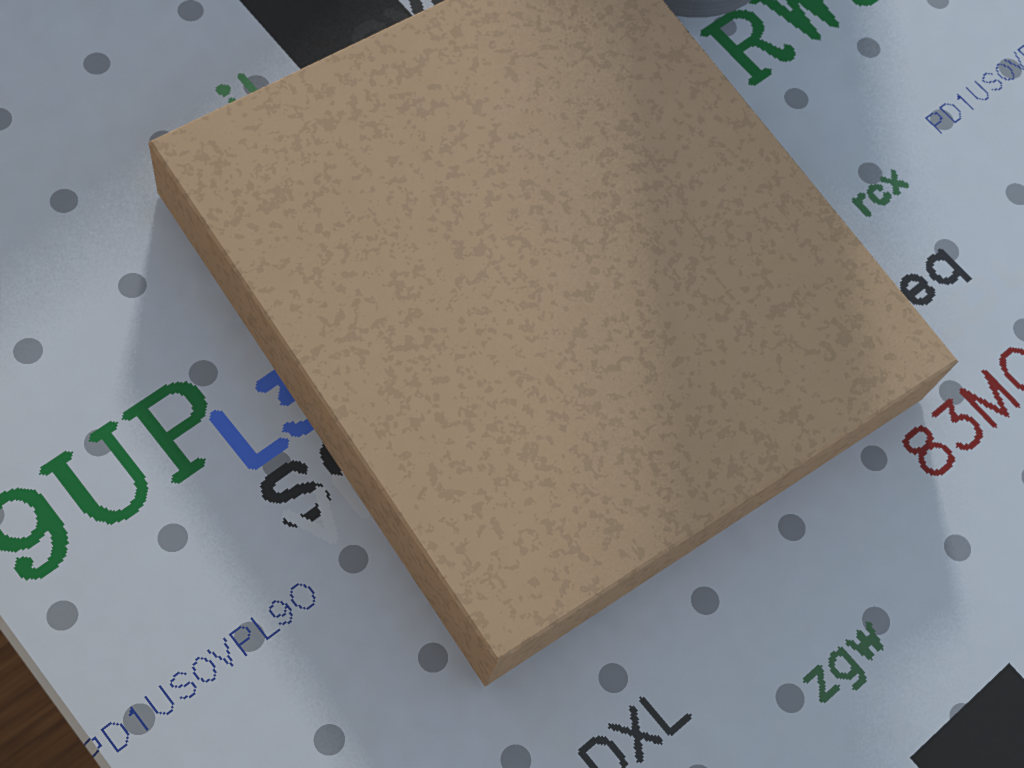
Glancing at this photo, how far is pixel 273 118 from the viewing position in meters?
0.413

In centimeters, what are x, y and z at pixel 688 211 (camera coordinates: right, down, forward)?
(4.9, -4.8, 41.8)

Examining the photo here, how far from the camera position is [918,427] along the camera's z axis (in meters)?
0.432

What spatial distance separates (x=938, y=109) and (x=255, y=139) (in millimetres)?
218

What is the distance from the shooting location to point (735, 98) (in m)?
0.435

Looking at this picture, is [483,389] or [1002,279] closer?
[483,389]

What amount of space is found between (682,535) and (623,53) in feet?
0.480

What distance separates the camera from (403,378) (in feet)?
1.271

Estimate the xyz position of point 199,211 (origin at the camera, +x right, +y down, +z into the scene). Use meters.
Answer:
(-0.083, -0.046, 0.399)

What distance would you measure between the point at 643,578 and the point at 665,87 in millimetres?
142

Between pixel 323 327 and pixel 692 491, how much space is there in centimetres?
10.4

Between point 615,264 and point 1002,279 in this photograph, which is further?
point 1002,279

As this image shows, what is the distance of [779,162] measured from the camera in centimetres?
42.8

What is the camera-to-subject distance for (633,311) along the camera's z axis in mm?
403

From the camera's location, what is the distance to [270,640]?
386 millimetres

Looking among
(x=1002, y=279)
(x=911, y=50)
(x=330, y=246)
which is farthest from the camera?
(x=911, y=50)

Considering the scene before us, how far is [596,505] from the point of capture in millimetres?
380

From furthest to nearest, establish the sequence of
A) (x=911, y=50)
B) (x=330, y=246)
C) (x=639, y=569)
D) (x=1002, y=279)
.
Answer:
(x=911, y=50) → (x=1002, y=279) → (x=330, y=246) → (x=639, y=569)

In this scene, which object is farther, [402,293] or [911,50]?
[911,50]

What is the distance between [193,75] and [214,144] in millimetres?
52

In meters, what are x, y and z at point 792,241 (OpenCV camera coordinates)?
(0.078, -0.040, 0.418)

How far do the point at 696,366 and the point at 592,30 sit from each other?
10.9cm

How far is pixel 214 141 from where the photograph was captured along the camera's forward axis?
0.408 metres
